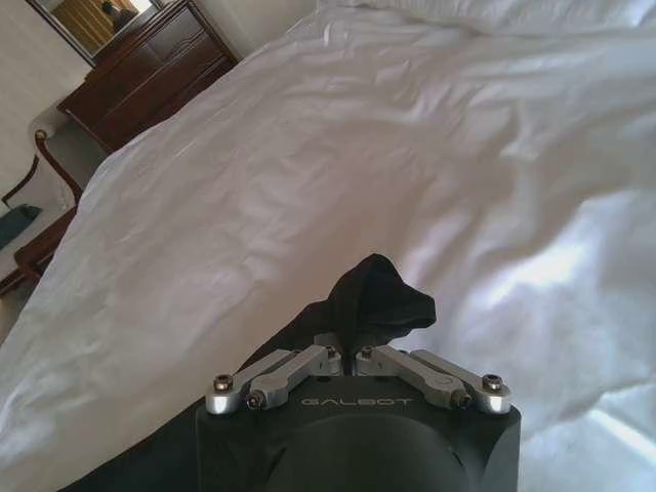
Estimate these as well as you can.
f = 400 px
**Question:** point (270, 137) further than 15 inches from cam
Write 1 for yes and 0 for no.
**Answer:** 1

**Question:** In three-dimensional space, how far apart are point (215, 104) and point (443, 65)? Give it in inches.
**Answer:** 31.3 inches

**Question:** When you look at this photo, can you tell me which of the two, point (54, 167) or point (443, 65), is positioned farther away from the camera that took it?
**Answer:** point (54, 167)

**Question:** Checking: how far is point (215, 104) from my camera right now? Give it in inches.
**Answer:** 45.5 inches

**Question:** What's the distance to point (477, 30) from the camera position? Give it in inches.
**Answer:** 21.5 inches

**Question:** I need the actual distance from point (477, 30) to point (19, 104), not the on-screen one. Give it in inches.
**Answer:** 140.4 inches

**Question:** Compute the depth of point (87, 36) in camera coordinates. Give it in inches.
**Answer:** 110.0 inches

